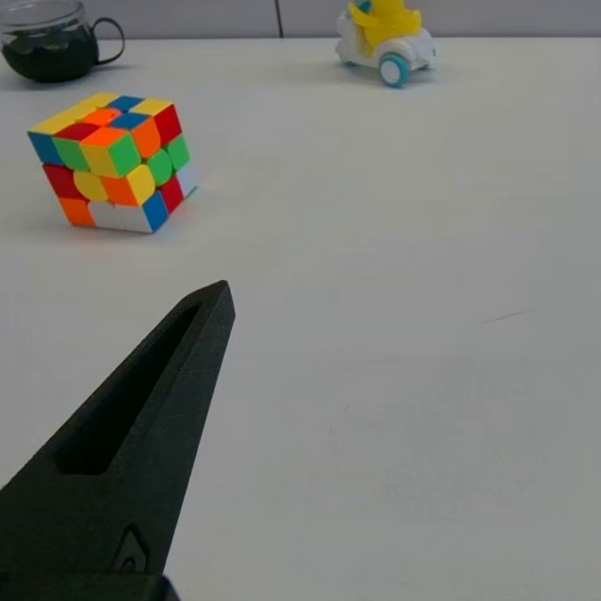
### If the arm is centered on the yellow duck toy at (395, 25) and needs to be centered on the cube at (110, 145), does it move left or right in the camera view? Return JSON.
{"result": "left"}

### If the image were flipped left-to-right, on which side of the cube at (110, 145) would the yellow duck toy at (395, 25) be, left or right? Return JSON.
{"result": "left"}

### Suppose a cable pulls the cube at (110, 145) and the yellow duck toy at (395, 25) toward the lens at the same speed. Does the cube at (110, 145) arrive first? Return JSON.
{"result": "yes"}

